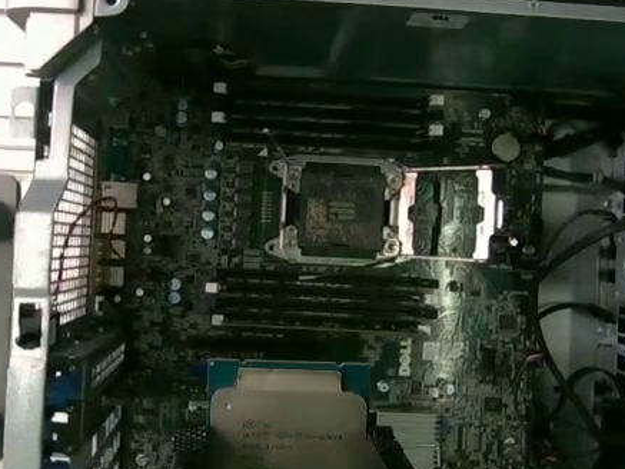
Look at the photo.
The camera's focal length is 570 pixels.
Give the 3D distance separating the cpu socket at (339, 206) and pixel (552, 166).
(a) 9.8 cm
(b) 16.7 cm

b

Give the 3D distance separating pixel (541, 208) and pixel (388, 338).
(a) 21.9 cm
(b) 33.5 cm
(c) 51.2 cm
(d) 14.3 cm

d

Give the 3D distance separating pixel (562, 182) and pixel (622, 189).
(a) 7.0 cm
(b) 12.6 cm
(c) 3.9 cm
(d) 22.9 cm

c

